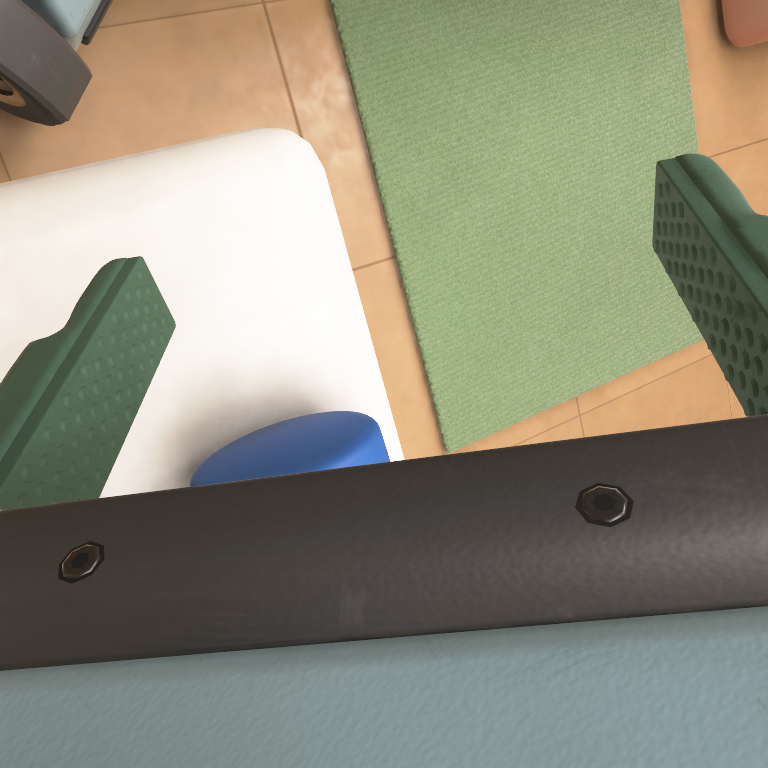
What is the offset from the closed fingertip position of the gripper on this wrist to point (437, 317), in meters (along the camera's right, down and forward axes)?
(0.099, -0.096, 1.132)

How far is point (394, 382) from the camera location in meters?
1.284

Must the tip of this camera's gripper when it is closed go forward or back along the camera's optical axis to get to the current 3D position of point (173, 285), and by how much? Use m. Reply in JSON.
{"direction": "forward", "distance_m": 0.123}

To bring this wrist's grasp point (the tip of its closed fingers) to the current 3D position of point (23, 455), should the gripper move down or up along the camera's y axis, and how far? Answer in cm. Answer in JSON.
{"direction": "down", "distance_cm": 4.1}

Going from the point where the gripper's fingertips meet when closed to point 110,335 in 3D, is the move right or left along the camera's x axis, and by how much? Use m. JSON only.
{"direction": "left", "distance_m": 0.056}

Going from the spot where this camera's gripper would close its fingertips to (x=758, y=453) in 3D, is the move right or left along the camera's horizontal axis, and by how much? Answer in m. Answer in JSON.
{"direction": "right", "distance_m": 0.031}

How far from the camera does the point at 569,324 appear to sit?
1.414 m

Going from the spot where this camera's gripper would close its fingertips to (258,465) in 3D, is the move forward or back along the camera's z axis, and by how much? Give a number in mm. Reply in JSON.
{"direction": "forward", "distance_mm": 95}

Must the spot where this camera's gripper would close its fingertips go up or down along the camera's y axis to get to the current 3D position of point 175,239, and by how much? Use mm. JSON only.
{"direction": "up", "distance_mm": 28}

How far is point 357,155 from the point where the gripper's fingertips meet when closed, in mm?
1106

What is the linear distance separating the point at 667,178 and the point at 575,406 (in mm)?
1398

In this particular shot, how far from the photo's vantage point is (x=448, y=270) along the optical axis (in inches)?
50.29

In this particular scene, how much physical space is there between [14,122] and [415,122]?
0.639 metres

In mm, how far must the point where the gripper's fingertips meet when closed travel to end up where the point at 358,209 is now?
1093

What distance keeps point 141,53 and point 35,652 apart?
1150mm

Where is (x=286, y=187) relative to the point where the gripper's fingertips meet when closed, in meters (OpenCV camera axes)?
(-0.043, -0.054, 0.136)

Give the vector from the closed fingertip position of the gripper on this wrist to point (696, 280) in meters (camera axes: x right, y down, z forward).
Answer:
(0.053, 0.011, -0.031)

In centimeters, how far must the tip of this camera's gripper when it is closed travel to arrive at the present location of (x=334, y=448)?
10.7

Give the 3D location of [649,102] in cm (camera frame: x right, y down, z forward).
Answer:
(55.7, -59.0, 141.8)

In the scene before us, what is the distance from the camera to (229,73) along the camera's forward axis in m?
1.082
